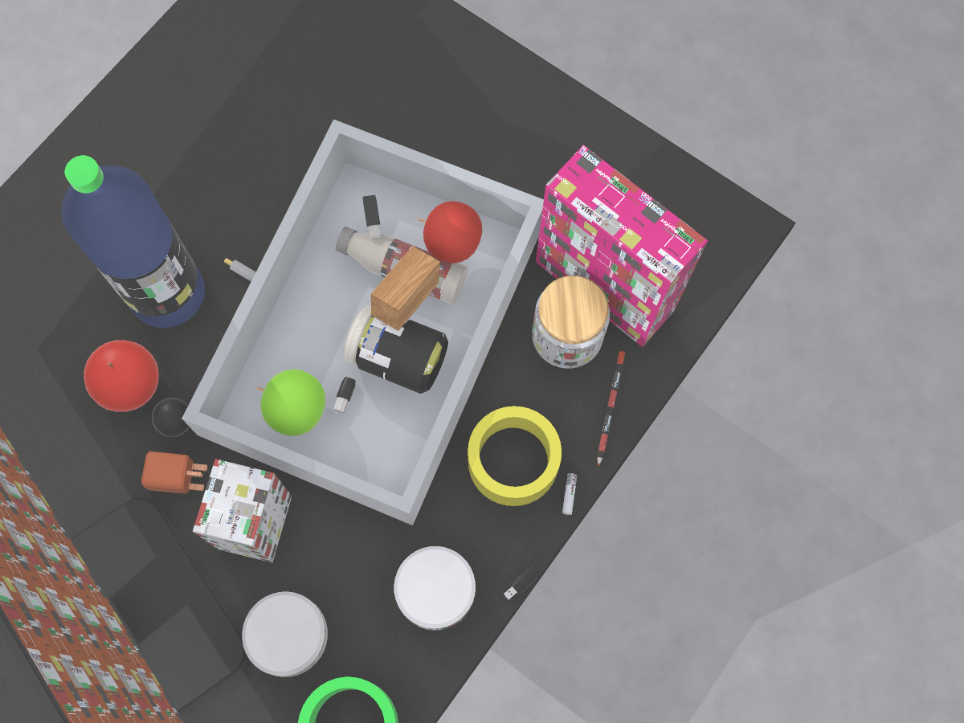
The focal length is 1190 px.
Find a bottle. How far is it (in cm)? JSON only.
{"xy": [131, 242], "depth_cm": 113.9}
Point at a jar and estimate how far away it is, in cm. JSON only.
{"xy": [396, 351], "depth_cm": 127.4}
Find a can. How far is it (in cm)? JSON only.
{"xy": [284, 634], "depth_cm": 122.3}
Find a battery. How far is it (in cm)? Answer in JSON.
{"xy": [569, 494], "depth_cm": 129.2}
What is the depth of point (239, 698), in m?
1.24
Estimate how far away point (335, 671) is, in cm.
124.6
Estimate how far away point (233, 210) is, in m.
1.40
